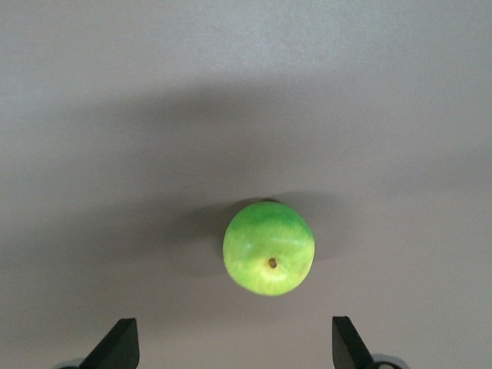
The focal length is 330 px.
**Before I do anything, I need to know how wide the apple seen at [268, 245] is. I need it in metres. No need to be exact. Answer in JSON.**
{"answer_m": 0.08}

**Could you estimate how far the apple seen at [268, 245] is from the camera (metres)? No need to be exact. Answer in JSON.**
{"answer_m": 0.27}

